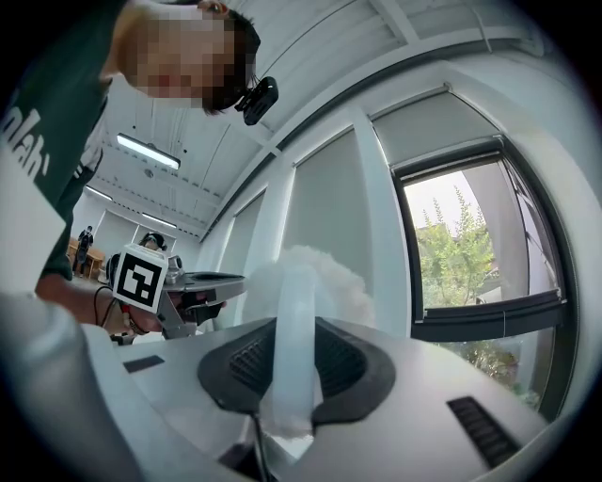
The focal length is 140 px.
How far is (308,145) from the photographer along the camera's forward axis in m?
1.206

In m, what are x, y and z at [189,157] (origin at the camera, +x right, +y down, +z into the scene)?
(-1.701, -1.373, 1.643)

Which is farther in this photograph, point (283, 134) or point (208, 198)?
point (208, 198)

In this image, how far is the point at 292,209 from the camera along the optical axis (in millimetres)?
1196

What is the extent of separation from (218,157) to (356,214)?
6.893 ft

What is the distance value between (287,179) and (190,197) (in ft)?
8.628

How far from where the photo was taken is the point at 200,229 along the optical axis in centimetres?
373.8

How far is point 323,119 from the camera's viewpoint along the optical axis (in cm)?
101.5

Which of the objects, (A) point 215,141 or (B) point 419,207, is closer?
(B) point 419,207

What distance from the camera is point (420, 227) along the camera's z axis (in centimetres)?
58.4

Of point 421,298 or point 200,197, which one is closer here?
point 421,298

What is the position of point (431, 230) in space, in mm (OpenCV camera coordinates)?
(627, -84, 548)

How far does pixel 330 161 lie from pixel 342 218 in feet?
1.946

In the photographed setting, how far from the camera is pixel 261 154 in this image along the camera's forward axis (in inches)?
58.13

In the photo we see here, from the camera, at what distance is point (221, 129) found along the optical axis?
1298mm

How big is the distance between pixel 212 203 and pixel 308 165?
2251 millimetres

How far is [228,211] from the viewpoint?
2792 millimetres

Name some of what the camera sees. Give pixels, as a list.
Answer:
- white handle (294,321)
